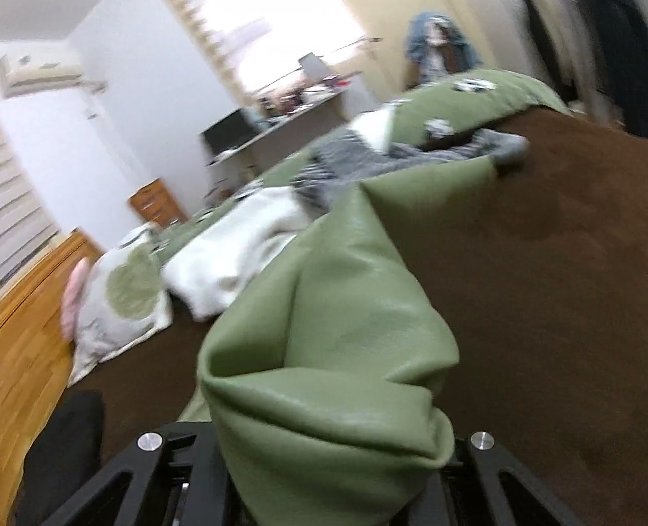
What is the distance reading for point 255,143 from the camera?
6.839 ft

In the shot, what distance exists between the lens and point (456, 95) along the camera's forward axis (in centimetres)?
75.5

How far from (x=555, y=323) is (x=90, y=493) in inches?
15.00

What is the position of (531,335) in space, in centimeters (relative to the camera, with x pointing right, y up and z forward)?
(22.6, -7.6, 27.6)

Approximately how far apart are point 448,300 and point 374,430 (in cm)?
37.3

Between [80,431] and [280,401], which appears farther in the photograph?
[80,431]

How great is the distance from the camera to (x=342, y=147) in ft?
2.48

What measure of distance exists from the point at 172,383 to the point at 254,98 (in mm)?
2064

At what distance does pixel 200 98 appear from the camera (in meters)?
1.98

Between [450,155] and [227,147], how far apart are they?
1.98m

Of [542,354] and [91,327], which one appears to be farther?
[91,327]

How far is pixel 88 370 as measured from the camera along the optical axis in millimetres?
872

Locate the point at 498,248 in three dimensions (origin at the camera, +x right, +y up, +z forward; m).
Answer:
(0.257, 0.024, 0.408)

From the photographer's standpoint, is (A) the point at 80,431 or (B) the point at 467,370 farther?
(A) the point at 80,431

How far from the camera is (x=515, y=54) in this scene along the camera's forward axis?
1564 mm

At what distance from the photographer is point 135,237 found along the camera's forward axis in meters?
0.92

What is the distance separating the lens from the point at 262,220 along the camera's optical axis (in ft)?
2.40
